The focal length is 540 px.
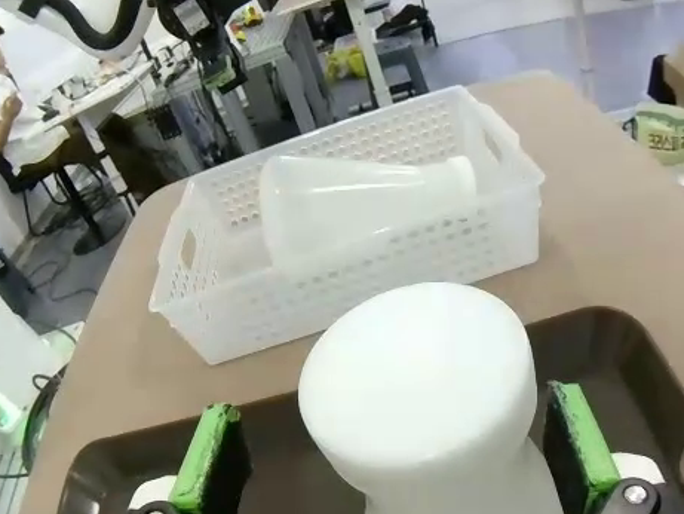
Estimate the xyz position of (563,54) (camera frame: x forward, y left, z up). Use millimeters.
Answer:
(3006, -1354, 1286)

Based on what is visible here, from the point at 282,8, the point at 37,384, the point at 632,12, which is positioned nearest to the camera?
the point at 37,384

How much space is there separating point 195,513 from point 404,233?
26.7cm

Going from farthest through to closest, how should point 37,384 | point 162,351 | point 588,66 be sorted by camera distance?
point 588,66
point 37,384
point 162,351

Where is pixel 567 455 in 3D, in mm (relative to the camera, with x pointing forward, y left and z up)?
(104, -49, -43)

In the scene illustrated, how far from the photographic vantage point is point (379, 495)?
107 millimetres

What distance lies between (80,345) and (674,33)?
374.3cm

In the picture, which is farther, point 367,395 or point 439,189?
point 439,189

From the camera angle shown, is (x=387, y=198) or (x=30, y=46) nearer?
(x=387, y=198)

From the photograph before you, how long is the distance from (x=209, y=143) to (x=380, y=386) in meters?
2.582

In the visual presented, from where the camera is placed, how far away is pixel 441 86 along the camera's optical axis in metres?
3.078

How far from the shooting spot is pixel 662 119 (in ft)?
4.834

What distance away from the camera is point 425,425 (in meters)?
0.098

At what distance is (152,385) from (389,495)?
35.8 cm

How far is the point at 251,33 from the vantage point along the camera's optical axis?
237.2cm

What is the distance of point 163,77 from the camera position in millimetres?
2155

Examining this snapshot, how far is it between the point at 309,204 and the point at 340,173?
0.116 ft

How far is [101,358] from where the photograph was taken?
0.470m

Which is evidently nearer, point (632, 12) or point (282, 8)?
point (282, 8)

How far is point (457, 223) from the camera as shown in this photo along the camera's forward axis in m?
0.344

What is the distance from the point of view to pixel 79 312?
92.33 inches

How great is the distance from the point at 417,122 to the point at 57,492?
456mm

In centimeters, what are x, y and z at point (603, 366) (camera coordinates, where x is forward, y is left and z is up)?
(28.5, -15.2, -6.3)
